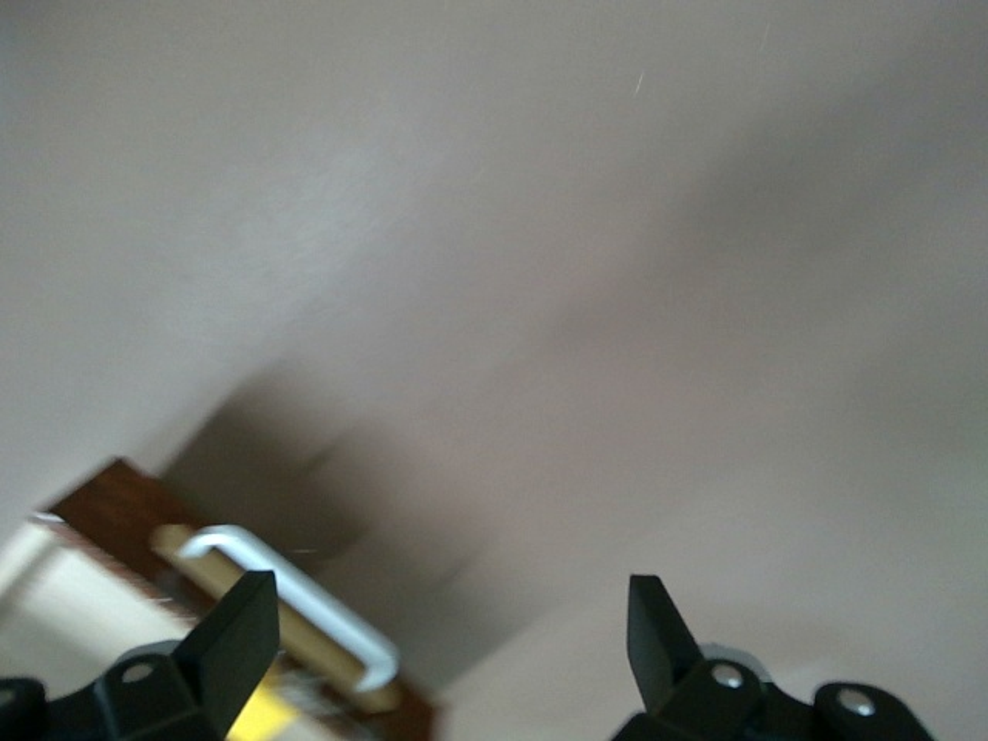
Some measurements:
**Is the claim 'the block located at (263,713) is not on the left side of the photo' correct?**
no

**To get the block located at (263,713) closer to the gripper, should someone slide it right or left in the camera image?**
right

**If the screen darkens row by row starting at the bottom, which of the block located at (263,713) or the handle located at (294,596) goes dark first?**
the block

